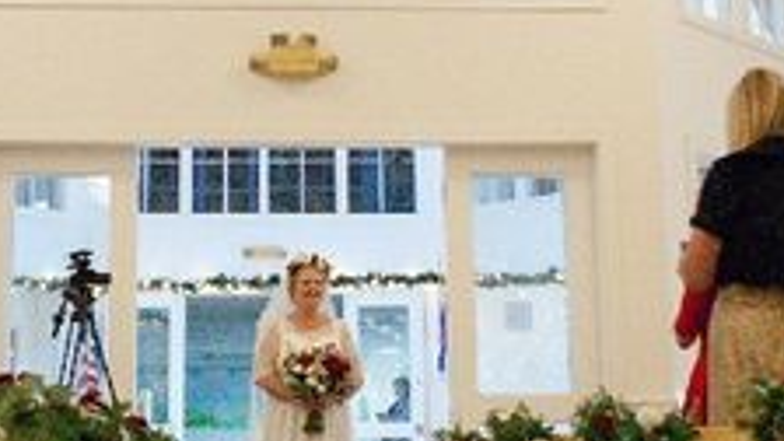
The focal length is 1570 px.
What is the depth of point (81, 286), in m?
6.51
